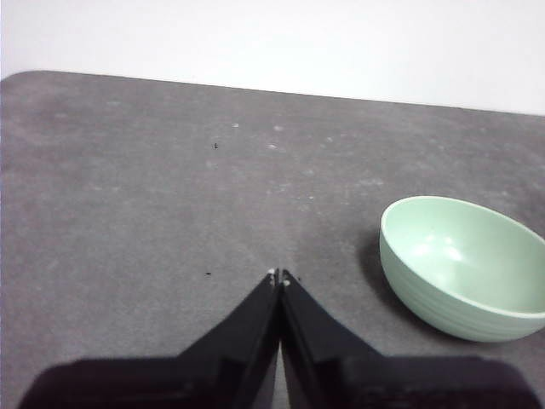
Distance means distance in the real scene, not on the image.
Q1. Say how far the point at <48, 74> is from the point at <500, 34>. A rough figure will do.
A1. 83 cm

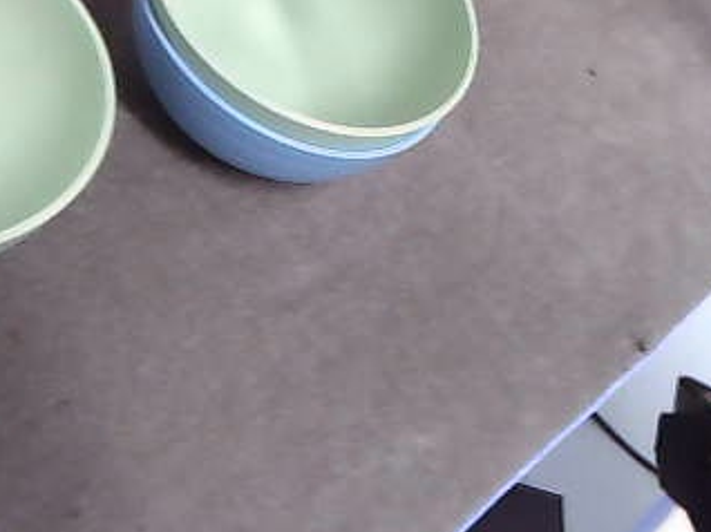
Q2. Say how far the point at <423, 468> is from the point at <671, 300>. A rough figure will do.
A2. 18 cm

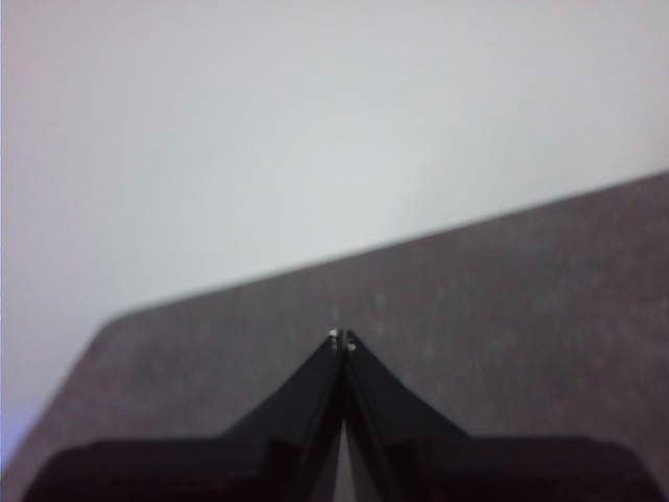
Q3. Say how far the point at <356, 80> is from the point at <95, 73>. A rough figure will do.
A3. 37 cm

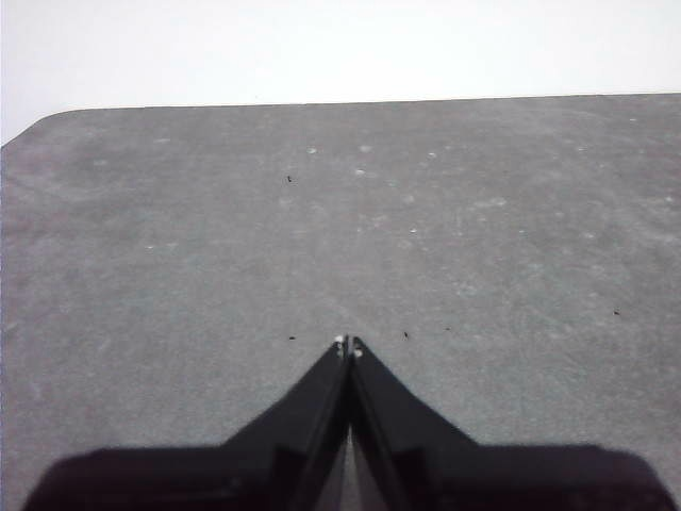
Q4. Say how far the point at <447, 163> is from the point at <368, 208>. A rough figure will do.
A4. 14 cm

